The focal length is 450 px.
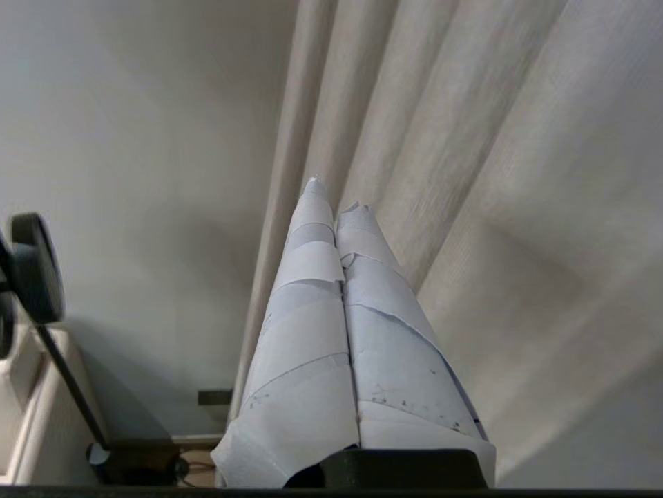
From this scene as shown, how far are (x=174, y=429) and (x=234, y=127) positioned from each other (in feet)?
3.27

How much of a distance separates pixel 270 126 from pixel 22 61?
1.022 feet

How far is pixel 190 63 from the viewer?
544 mm

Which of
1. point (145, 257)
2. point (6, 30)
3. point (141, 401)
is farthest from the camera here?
point (141, 401)

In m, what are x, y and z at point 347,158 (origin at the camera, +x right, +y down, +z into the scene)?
(0.012, -0.072, 0.364)

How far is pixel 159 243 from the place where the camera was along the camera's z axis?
0.74m

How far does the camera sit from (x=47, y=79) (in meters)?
0.53

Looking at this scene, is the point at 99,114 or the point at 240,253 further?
the point at 240,253

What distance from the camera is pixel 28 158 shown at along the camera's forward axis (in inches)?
23.41

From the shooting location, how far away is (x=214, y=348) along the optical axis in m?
1.00

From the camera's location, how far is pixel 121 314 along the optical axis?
86.4cm

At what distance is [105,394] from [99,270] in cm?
47.3

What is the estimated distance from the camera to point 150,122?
1.933 ft

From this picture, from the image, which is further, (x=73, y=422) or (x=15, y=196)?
(x=73, y=422)

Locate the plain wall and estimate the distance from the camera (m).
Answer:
(93, 137), 0.592 m

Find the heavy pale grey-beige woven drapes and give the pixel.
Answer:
[473, 137]

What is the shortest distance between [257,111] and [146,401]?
2.876 ft

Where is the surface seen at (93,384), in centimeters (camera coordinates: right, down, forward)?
(-57.4, 32.6, 103.1)

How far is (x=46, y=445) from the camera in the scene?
75.8 cm
